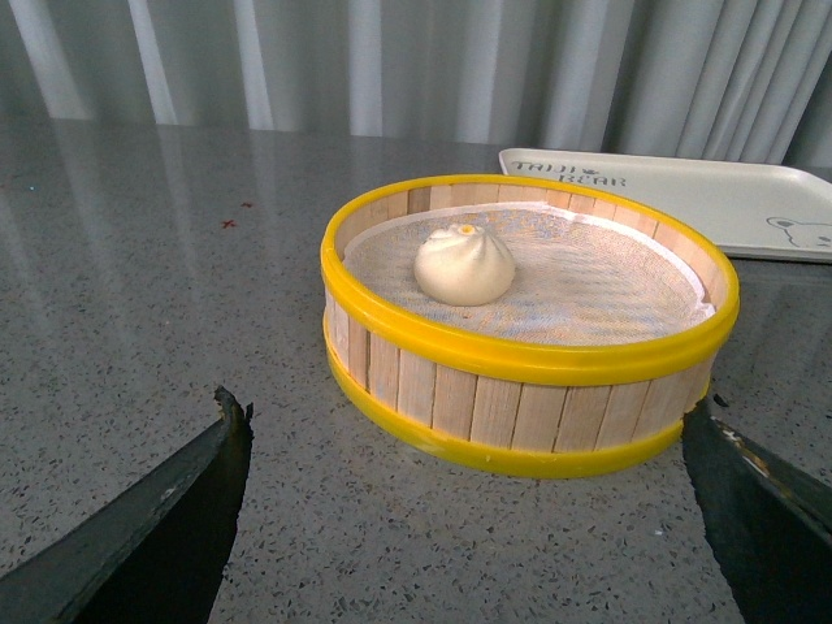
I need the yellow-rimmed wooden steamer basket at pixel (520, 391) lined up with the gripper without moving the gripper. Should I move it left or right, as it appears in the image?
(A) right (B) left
(B)
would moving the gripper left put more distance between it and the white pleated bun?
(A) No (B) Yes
(B)
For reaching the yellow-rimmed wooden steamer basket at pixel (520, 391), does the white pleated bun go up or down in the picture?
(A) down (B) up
(A)
